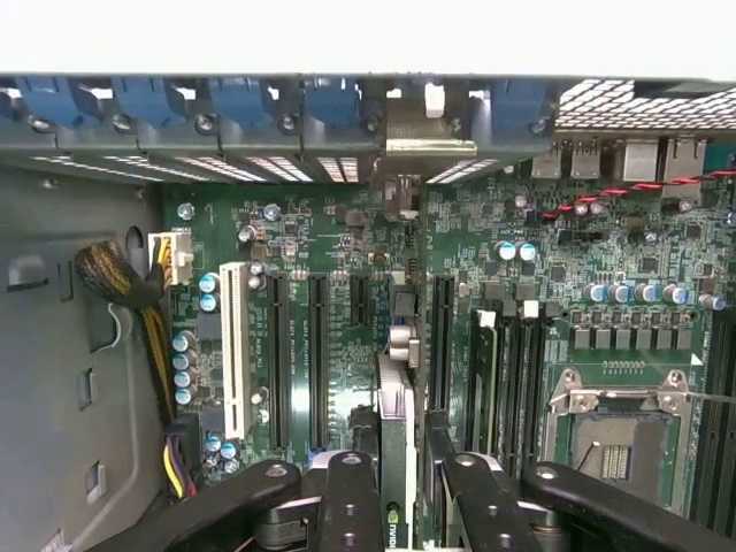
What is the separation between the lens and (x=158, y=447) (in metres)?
0.228

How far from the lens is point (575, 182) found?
0.715ft

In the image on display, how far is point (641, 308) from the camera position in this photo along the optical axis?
0.227 metres

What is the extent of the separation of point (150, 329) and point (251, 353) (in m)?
0.048

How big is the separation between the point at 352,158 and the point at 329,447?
160 mm

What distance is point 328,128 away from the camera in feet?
0.361

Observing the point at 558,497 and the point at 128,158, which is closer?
the point at 558,497

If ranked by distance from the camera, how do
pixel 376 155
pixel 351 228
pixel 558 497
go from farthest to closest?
pixel 351 228 > pixel 376 155 > pixel 558 497

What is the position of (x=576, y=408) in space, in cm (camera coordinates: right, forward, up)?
(10.6, 22.7, -6.4)

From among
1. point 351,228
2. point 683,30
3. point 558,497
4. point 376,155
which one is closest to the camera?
point 683,30

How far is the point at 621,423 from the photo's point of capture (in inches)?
9.16

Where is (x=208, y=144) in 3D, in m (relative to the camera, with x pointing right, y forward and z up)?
(-0.039, 0.111, 0.034)

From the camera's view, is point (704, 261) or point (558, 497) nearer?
point (558, 497)

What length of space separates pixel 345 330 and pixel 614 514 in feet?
0.511

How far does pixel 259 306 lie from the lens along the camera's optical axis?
0.734 feet

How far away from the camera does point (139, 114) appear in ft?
0.332

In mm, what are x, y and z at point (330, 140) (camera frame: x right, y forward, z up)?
(-9, 111, 35)

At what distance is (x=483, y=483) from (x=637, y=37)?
0.086 m

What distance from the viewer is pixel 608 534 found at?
85mm

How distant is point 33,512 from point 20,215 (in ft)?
0.310

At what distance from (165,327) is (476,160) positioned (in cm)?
16.5

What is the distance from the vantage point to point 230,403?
0.217 metres

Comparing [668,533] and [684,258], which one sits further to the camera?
[684,258]
